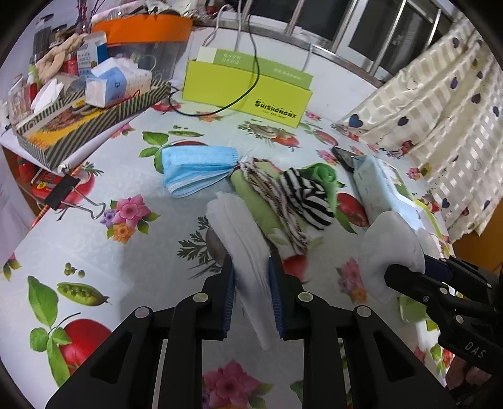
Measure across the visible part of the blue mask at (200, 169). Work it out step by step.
Real size ≈ 4.6 cm
Edge pixels: (199, 145), (202, 188)
Size in pixels = √((202 − 199)² + (188 − 145)²) = 43 px
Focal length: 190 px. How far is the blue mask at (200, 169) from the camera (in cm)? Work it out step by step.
Distance from the camera = focal length × real size ÷ size in pixels = 190 × 4.6 ÷ 43 = 20.3 cm
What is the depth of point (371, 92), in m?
0.427
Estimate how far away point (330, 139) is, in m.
0.441
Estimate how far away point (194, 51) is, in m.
0.424
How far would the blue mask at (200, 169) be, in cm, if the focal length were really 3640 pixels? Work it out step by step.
Distance from the camera = focal length × real size ÷ size in pixels = 3640 × 4.6 ÷ 43 = 389.4 cm
